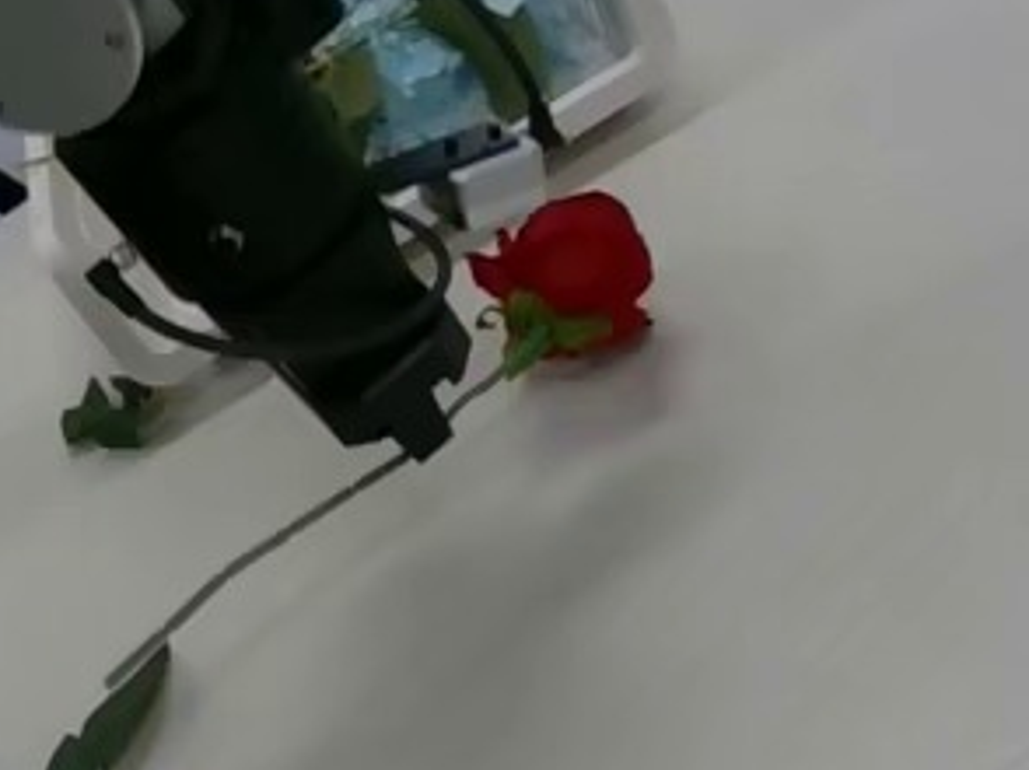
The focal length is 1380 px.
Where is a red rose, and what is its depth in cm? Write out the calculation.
Position in the image: (568, 278)
Endpoints: (502, 305), (647, 251)
Apparent span = √((647 − 502)² + (305 − 251)²) = 155 px
Physical span ≈ 7.2 cm
Distance = focal length × physical span / apparent span = 1380 × 7.2 / 155 = 64.1 cm
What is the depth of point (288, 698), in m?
0.614
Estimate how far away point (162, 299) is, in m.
0.856
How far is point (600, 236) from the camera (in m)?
0.627
